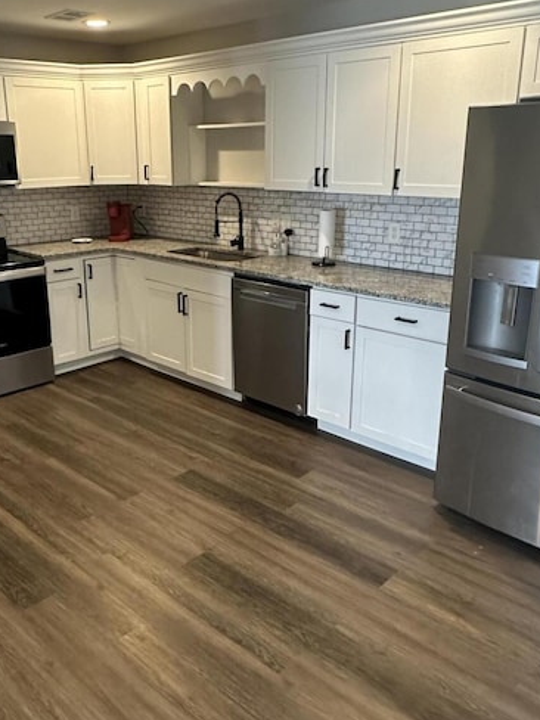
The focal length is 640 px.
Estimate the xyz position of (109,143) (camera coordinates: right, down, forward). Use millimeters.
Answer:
(-1297, -1748, 5015)

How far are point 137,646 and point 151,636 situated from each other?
0.07 m

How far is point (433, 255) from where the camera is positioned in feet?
12.7

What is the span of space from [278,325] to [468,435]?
4.57ft

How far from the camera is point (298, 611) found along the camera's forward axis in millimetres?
2495

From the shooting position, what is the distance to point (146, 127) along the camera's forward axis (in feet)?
16.0

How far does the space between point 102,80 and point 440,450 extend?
382 centimetres

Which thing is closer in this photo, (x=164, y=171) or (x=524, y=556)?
(x=524, y=556)

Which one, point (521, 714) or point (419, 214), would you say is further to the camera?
point (419, 214)

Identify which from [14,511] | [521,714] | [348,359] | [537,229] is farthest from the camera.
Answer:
[348,359]

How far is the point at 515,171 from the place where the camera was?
8.61 ft

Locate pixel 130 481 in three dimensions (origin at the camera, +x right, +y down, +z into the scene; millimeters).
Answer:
(-751, 649, 3385)

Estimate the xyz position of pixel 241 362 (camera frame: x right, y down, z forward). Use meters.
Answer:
(-0.20, 0.01, 4.27)

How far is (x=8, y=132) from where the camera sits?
4.45 metres

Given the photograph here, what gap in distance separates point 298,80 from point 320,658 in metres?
3.18

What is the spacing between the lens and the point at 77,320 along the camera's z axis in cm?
487

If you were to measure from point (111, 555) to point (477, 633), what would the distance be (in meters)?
1.50

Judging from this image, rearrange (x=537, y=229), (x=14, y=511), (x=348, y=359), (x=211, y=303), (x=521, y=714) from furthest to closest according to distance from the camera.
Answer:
(x=211, y=303) > (x=348, y=359) > (x=14, y=511) > (x=537, y=229) > (x=521, y=714)

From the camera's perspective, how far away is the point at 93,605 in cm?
248

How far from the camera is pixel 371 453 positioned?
12.4 ft

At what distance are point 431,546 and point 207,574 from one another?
3.34ft

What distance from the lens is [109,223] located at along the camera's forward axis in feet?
17.6

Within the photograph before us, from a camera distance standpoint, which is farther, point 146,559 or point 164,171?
point 164,171
